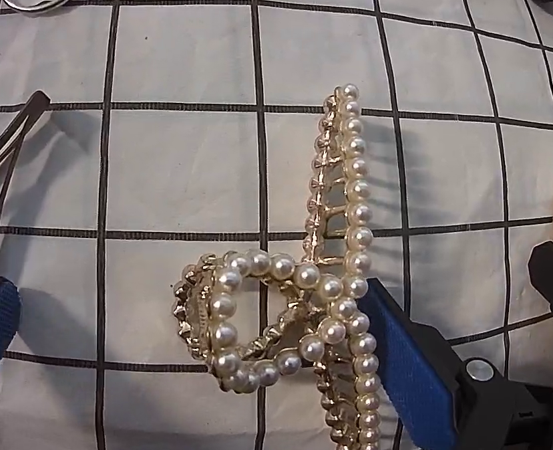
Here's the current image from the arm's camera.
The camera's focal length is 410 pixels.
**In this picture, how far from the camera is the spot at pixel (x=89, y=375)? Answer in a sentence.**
From where the picture was taken, the spot at pixel (x=89, y=375) is about 0.106m away.

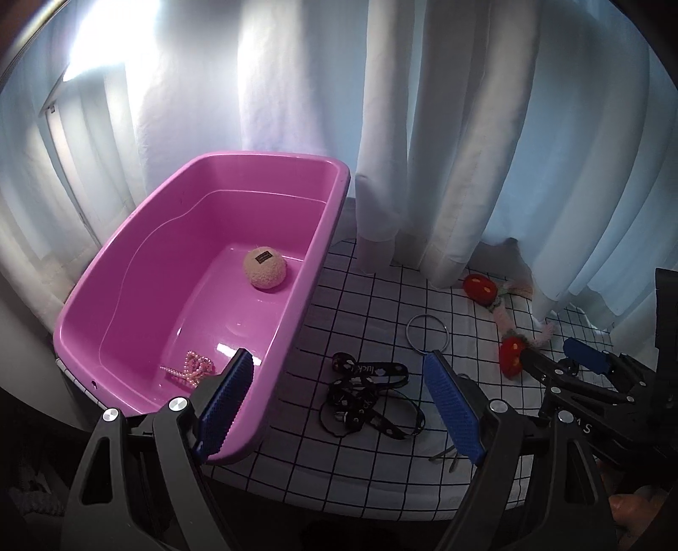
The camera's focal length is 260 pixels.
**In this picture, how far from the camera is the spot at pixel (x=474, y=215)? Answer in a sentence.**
From where the picture was taken, the spot at pixel (x=474, y=215) is about 0.312m away.

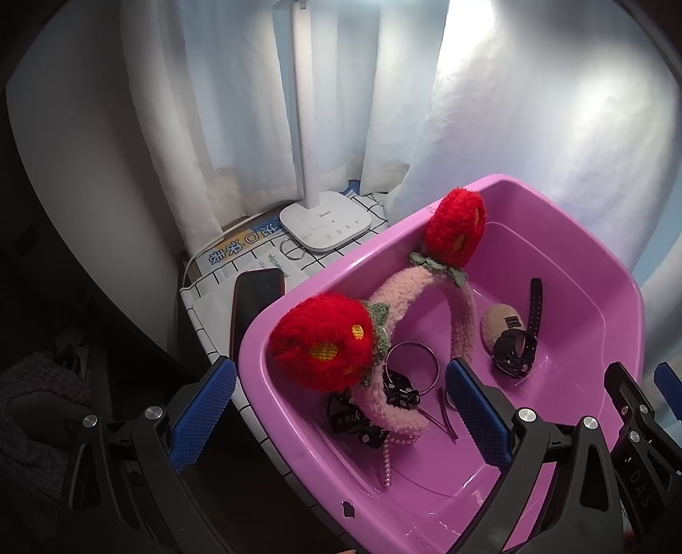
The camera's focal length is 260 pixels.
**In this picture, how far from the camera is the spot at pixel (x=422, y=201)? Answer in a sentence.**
From where the picture was taken, the spot at pixel (x=422, y=201) is about 0.333m away.

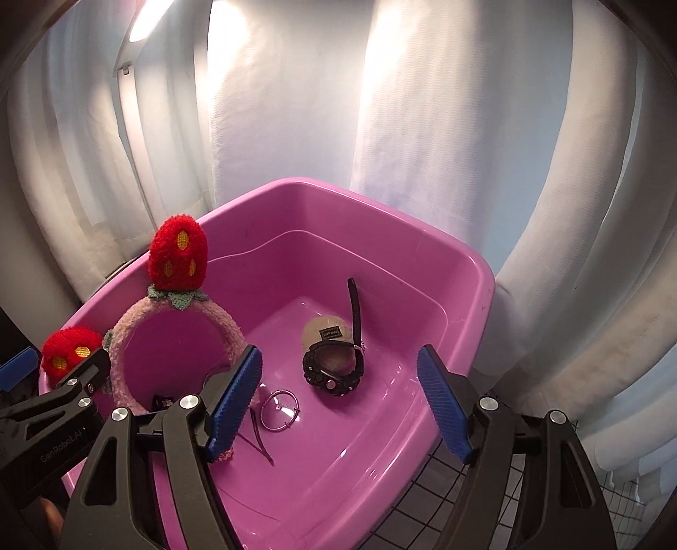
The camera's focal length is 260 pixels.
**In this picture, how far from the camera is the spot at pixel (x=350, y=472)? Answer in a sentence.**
From where the picture was taken, the spot at pixel (x=350, y=472) is about 0.223m away.

